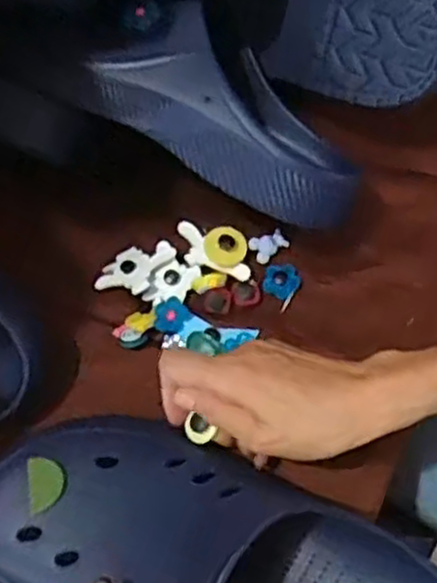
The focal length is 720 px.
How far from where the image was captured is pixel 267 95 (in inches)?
19.93

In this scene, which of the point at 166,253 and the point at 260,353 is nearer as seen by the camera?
the point at 260,353

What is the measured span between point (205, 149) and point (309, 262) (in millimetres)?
115

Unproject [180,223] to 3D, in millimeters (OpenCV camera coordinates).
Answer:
(-27, -50, 520)

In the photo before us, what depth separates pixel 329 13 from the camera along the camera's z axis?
0.47 m

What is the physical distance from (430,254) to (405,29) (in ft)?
0.50

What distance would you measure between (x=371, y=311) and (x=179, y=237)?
0.15 meters

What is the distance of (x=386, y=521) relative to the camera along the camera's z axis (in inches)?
23.09

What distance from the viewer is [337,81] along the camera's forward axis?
487 millimetres

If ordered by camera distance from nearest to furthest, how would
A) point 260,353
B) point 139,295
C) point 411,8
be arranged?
point 260,353 → point 411,8 → point 139,295

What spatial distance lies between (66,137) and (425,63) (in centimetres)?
24.8

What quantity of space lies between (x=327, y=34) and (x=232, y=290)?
186 millimetres

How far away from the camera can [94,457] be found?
1.360ft

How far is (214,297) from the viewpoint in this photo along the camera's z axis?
1.627 ft

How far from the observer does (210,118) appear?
1.424ft

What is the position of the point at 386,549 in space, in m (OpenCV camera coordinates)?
(0.091, 0.140, 0.385)

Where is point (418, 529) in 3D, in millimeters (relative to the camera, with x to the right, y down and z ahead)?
(165, 197, 584)

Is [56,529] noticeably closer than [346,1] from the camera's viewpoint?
Yes

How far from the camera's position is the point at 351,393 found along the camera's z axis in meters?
0.38

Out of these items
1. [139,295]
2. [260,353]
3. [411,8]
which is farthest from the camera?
[139,295]

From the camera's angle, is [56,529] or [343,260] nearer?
[56,529]

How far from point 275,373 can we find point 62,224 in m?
0.23

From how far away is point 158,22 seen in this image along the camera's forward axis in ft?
1.49
